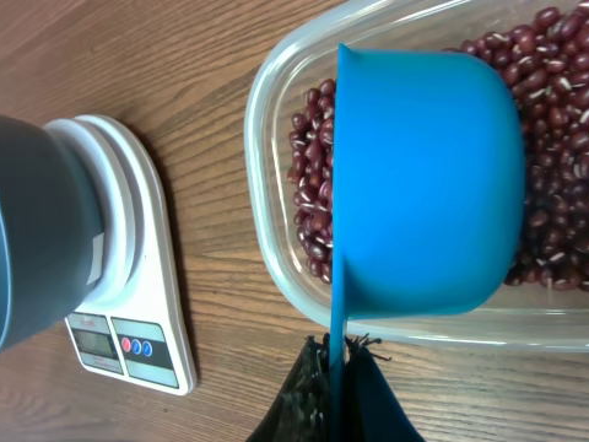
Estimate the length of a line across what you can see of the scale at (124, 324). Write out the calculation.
Actual span ≈ 21.7 cm
Edges: (89, 116), (137, 383)
Span in pixels = √((137 − 89)² + (383 − 116)²) = 271 px
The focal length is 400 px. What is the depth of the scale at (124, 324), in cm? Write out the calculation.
Distance from the camera = focal length × actual span / span in pixels = 400 × 21.7 / 271 = 32.0 cm
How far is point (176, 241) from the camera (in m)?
0.305
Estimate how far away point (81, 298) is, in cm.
27.8
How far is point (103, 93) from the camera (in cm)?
32.8
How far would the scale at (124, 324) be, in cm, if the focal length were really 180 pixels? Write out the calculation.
Distance from the camera = focal length × actual span / span in pixels = 180 × 21.7 / 271 = 14.4 cm
